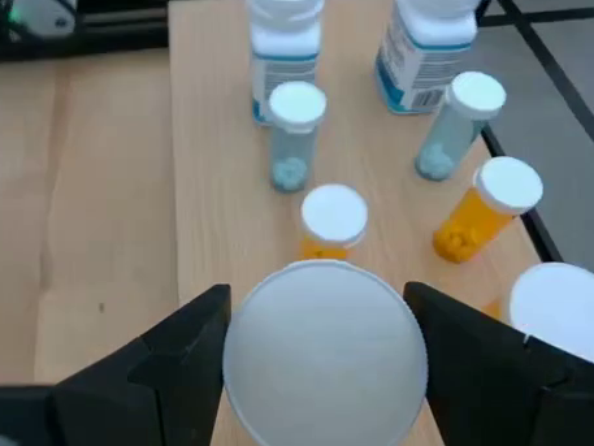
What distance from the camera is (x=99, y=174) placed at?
0.954 feet

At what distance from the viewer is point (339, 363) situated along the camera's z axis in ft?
0.292

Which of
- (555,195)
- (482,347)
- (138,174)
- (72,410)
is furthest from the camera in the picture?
(555,195)

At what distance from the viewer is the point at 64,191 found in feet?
0.923

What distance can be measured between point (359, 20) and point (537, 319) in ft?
0.848

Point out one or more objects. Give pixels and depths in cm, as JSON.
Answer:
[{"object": "wide white-capped bottle", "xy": [326, 342], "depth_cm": 9.0}]

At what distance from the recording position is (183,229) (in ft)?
0.741

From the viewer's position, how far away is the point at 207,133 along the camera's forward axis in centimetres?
25.8

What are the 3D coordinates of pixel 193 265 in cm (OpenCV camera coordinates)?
(-5.4, 2.2, 21.6)

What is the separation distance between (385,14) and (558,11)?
2.010 meters

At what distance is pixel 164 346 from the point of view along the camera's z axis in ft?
0.225

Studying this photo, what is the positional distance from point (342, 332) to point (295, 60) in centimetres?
16.7

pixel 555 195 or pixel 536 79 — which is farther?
pixel 536 79

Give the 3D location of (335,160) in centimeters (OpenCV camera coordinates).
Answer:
(2.3, -3.8, 25.6)

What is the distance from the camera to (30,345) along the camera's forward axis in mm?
231

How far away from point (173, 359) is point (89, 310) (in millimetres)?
211

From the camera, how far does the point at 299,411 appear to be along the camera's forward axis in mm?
86

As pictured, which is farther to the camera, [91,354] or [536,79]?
[536,79]
